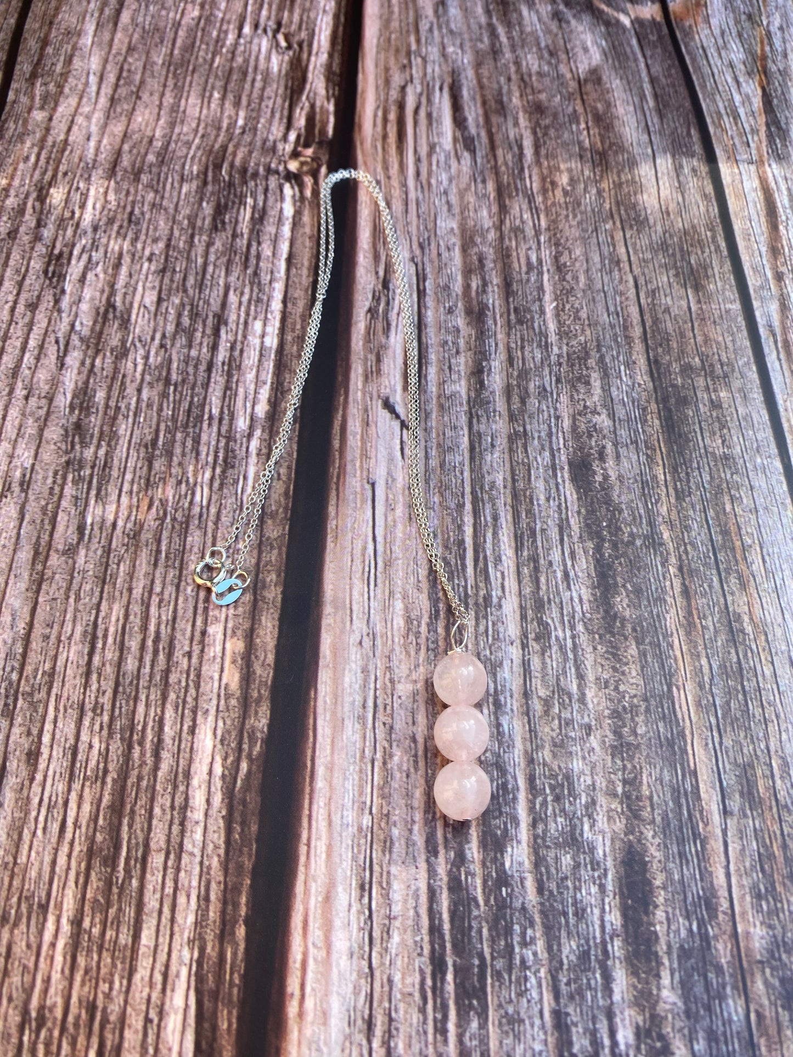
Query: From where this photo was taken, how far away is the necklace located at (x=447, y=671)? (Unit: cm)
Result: 17.5 cm
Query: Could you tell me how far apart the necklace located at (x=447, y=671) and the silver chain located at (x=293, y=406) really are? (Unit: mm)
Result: 65 mm
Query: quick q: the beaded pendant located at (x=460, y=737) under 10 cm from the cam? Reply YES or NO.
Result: NO
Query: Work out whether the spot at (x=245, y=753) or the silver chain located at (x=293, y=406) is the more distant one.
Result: the silver chain located at (x=293, y=406)
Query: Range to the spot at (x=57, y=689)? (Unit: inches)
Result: 6.9 in
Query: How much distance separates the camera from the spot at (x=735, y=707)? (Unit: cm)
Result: 17.5 cm
